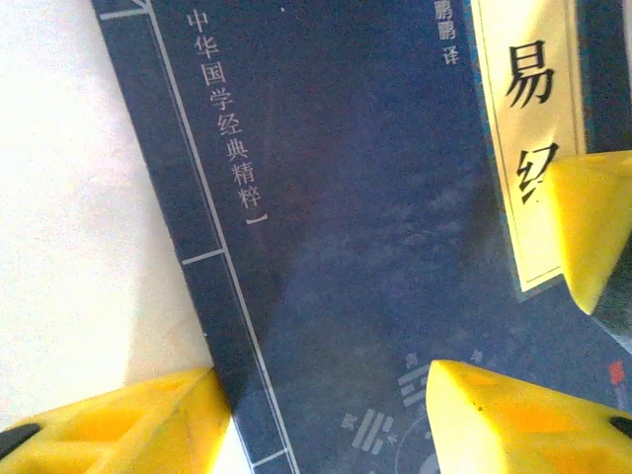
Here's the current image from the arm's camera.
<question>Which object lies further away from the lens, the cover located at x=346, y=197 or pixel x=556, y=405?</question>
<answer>The cover located at x=346, y=197 is further away.</answer>
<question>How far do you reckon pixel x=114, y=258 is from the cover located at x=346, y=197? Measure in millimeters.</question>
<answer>It's about 53 mm.</answer>
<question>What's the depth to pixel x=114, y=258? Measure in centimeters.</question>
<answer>Estimated at 8.2 cm.</answer>
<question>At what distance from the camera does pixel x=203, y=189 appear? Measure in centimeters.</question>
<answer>About 8.2 cm.</answer>
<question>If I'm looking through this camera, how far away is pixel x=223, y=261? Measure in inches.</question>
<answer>About 3.3 in from the camera.</answer>
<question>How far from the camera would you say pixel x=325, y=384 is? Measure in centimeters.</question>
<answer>The depth is 9.5 cm.</answer>
